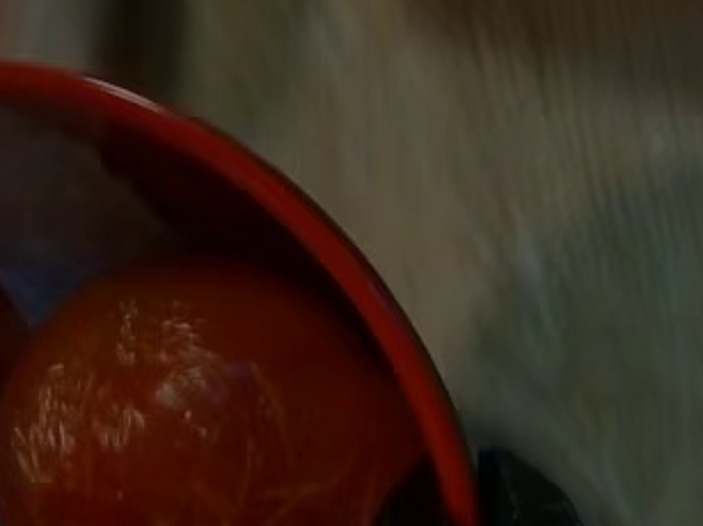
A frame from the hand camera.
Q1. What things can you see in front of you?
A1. I can see part of a round container with a shiny rounded thing inside it, a dark object at the bottom edge, and a blurry surface behind them.

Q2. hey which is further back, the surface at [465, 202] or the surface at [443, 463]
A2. the surface at [465, 202]

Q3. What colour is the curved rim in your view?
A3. The curved rim is red.

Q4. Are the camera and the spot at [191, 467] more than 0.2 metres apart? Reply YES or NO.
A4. NO

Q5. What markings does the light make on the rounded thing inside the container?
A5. Pale, streaky glints

